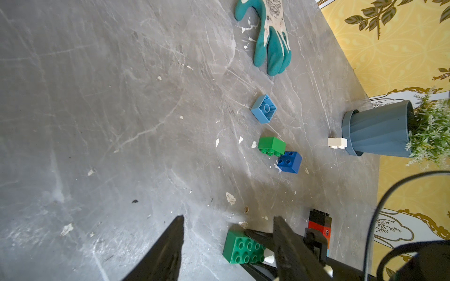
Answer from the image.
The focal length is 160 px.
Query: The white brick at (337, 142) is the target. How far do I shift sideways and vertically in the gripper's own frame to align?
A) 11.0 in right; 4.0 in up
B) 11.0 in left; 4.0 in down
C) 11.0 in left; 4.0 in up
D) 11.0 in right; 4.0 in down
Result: D) 11.0 in right; 4.0 in down
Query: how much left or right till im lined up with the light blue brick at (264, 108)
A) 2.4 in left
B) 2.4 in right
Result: B) 2.4 in right
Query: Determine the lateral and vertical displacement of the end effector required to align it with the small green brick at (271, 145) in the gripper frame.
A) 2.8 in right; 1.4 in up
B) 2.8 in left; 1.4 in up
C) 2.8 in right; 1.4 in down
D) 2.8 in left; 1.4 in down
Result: C) 2.8 in right; 1.4 in down
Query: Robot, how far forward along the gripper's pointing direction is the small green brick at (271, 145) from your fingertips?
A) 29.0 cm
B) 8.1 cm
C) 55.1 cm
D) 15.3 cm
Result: D) 15.3 cm
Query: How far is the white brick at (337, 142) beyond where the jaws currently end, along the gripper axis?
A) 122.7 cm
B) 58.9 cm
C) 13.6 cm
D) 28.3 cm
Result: D) 28.3 cm
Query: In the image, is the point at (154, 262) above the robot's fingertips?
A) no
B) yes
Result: A) no
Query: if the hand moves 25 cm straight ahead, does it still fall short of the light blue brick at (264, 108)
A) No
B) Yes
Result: A) No
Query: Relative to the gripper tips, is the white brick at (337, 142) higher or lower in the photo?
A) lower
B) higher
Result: B) higher
